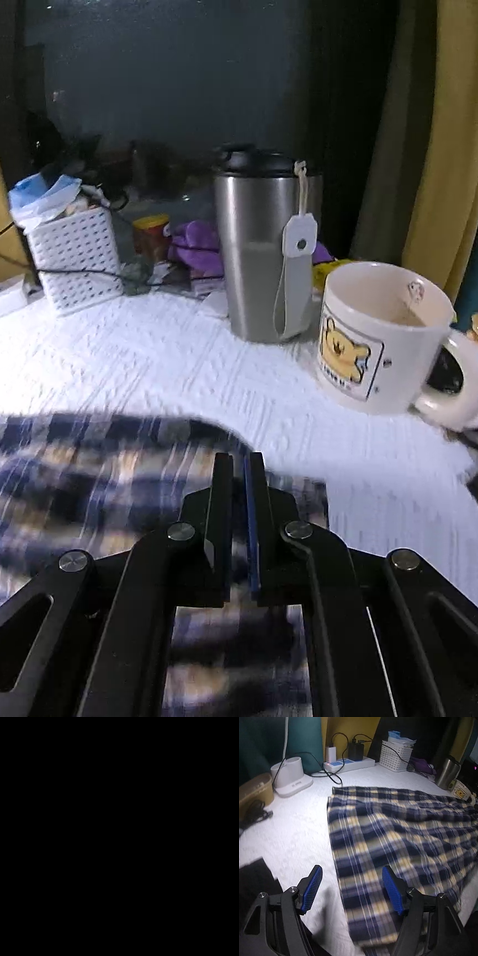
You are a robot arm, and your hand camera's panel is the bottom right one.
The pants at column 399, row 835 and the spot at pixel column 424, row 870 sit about sixty-eight millimetres from each other.
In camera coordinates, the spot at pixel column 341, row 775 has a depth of three hundred five millimetres.
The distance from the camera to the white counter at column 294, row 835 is one hundred seventy-one millimetres.
